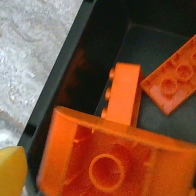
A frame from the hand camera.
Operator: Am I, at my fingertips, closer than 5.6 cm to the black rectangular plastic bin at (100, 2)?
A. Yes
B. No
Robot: B
